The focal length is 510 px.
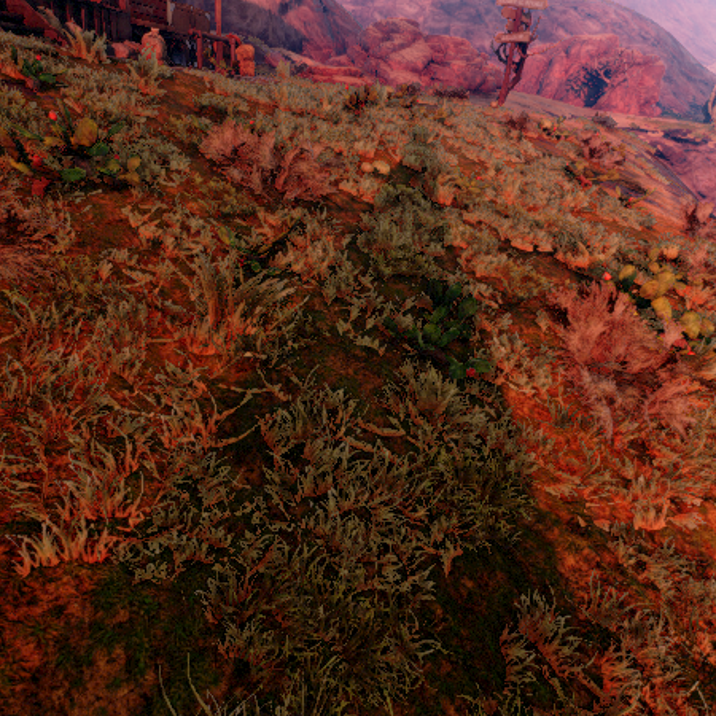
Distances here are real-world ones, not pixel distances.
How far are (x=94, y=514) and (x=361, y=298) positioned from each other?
7.84 feet

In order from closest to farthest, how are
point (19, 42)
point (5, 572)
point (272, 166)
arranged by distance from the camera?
point (5, 572), point (272, 166), point (19, 42)

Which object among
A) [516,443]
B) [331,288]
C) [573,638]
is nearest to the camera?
[573,638]

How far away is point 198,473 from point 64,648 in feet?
2.55

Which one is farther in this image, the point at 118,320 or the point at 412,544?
the point at 118,320

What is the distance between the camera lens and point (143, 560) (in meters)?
1.96

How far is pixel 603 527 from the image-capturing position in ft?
8.90

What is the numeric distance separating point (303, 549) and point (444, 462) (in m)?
0.92

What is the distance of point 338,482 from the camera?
2.51m

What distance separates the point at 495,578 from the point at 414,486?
1.75 ft

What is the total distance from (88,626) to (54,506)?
0.50 metres

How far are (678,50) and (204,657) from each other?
7813 cm

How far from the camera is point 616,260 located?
5.76 m

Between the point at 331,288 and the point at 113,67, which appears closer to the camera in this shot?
the point at 331,288

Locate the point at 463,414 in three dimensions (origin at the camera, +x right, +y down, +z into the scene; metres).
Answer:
(0.64, 0.34, 3.11)

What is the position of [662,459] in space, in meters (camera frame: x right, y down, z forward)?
(1.89, 0.62, 3.20)

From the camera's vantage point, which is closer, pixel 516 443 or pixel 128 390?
pixel 128 390

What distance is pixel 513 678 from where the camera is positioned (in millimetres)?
1937

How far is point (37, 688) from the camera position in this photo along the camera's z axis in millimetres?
1572

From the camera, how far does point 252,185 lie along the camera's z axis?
4.47 metres

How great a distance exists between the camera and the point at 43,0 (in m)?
9.32

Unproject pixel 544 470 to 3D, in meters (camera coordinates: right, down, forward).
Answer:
(1.07, 0.64, 2.94)

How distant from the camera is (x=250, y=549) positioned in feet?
6.94
